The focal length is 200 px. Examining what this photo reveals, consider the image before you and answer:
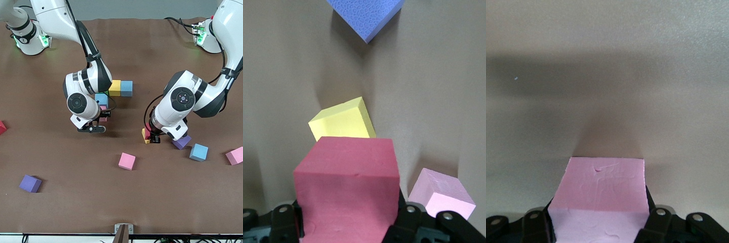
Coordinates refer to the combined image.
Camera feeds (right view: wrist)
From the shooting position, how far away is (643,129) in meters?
0.153

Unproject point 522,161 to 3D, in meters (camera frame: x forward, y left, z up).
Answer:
(0.181, 0.077, -0.037)

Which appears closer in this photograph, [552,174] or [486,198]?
[552,174]

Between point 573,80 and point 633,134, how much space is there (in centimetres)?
6.2

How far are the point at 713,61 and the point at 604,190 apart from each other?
113mm

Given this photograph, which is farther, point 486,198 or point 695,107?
point 486,198

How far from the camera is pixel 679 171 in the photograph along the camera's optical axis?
163 mm

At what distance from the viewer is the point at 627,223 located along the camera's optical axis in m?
0.113

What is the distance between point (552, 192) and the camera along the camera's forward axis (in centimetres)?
18.9

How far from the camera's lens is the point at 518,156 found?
0.179m

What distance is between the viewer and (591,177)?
0.459ft

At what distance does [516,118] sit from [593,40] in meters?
0.089

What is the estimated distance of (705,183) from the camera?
0.163 meters

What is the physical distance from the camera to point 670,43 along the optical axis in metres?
0.128

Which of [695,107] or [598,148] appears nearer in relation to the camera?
[695,107]

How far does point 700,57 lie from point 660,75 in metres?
0.029

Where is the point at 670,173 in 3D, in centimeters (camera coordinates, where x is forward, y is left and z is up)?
(16.4, -5.4, -4.4)
